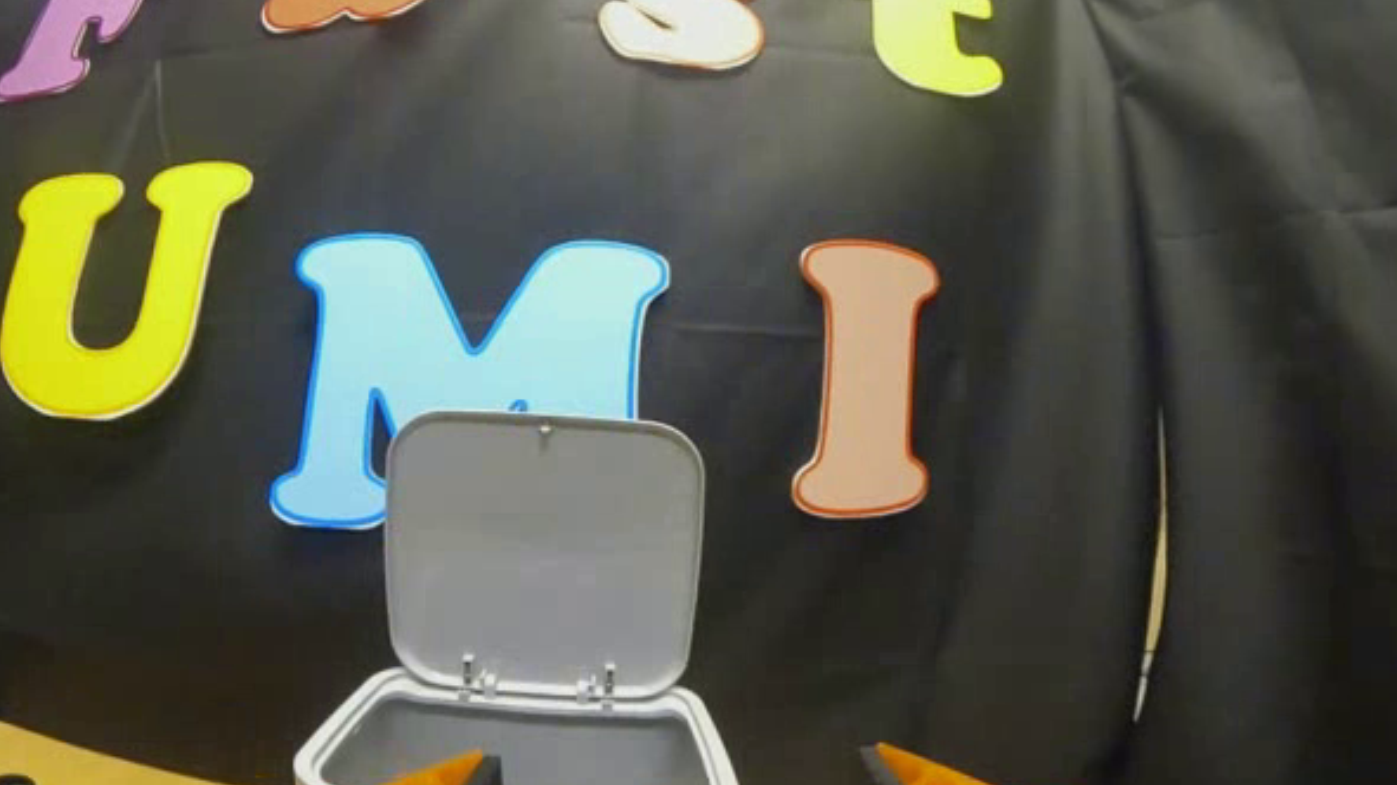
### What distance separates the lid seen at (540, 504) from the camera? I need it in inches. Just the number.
18.1

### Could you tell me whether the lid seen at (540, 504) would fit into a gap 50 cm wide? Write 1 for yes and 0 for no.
1

